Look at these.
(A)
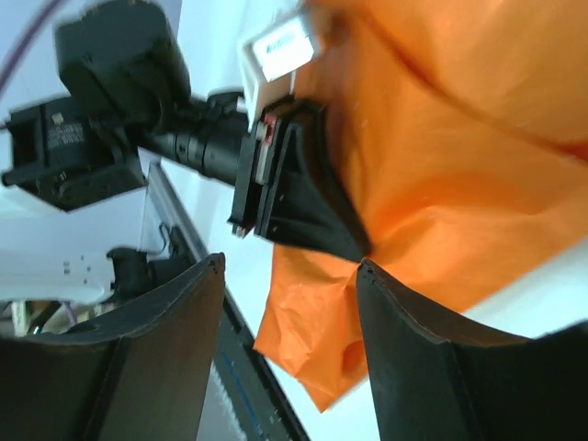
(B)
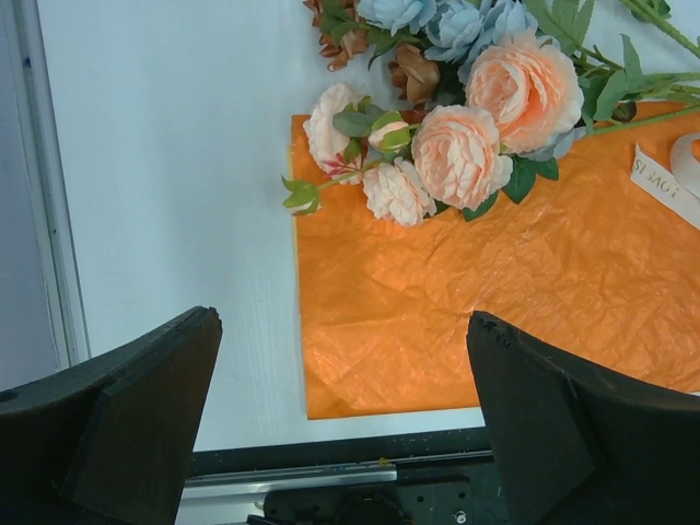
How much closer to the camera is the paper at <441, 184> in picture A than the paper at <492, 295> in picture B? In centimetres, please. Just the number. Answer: 19.2
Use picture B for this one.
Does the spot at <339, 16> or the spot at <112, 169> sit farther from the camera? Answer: spot at <112, 169>
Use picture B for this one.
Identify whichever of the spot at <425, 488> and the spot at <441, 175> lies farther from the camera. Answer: spot at <425, 488>
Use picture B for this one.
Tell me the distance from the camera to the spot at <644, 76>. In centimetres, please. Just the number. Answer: 33.1
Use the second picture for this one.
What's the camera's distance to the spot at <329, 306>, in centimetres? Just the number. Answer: 39.4
